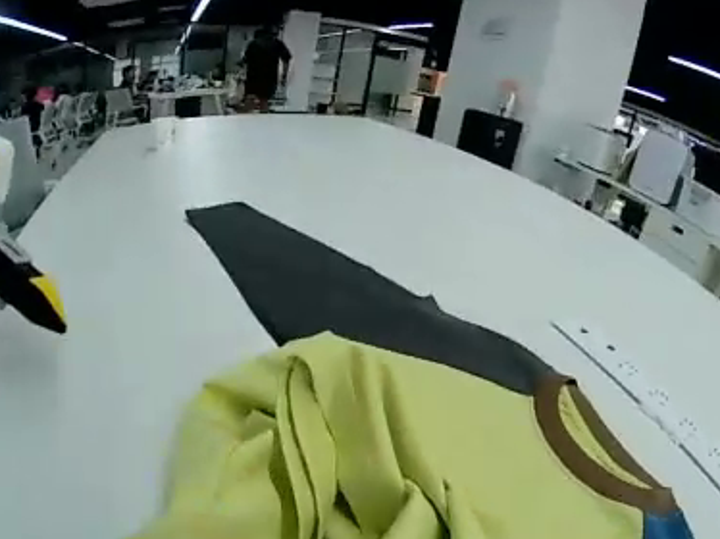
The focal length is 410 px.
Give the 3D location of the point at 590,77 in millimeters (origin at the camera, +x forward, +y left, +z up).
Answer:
(2373, -1580, 1494)

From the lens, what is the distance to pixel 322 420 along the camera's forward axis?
0.164 m

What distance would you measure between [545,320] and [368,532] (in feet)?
0.970

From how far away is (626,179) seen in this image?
79.86 inches

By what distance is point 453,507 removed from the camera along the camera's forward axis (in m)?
0.149

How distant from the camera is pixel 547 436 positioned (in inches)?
8.97

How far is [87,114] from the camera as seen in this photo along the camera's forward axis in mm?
4245

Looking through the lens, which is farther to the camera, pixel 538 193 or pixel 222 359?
pixel 538 193

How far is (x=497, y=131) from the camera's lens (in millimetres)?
2431

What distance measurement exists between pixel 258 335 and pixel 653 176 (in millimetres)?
2346

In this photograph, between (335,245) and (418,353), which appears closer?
(418,353)

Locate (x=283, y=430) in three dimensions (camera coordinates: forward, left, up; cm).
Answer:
(15.4, 3.2, -6.5)

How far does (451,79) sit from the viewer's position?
3.013m

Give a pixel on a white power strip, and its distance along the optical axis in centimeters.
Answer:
[665,428], 25.3 centimeters

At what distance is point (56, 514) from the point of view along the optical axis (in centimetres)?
13.8

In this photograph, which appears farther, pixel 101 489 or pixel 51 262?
pixel 51 262

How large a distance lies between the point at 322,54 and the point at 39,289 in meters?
6.561

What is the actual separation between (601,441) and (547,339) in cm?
12.9
